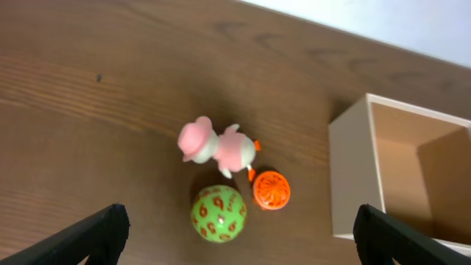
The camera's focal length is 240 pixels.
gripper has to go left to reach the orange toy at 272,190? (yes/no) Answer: no
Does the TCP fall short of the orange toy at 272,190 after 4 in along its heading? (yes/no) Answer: yes
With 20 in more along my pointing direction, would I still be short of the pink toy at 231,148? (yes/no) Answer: no
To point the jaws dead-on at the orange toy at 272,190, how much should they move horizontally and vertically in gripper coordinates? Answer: right by 1.9 in, down by 5.6 in
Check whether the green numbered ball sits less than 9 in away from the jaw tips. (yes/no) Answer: yes
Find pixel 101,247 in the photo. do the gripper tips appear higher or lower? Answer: higher
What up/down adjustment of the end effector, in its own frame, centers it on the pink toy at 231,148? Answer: down by 3.5 in
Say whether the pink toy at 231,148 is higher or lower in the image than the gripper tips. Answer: higher
